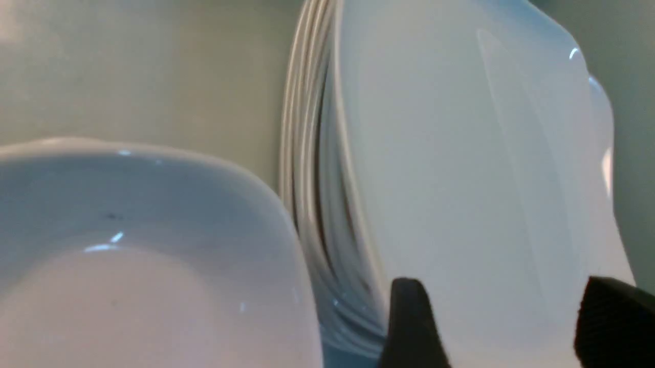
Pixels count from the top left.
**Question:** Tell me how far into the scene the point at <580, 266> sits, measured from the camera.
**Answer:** 30.5cm from the camera.

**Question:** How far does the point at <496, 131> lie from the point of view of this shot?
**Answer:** The depth is 29.5cm.

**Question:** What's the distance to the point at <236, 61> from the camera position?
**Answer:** Close to 25.2cm.

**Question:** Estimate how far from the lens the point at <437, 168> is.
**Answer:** Around 25.5cm.

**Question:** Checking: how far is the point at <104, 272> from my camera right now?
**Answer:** Looks like 14.1cm.

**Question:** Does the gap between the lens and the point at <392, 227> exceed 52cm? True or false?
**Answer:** False.

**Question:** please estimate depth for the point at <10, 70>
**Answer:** About 18.6cm from the camera.

